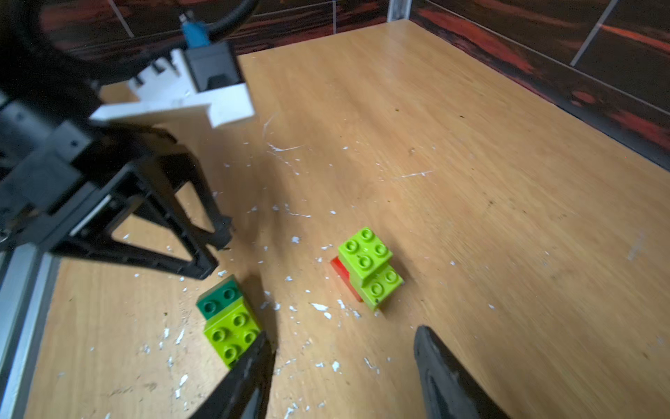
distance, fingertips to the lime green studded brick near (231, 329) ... 12.6 cm
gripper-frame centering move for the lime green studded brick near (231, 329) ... 8.5 cm left, 7.2 cm down
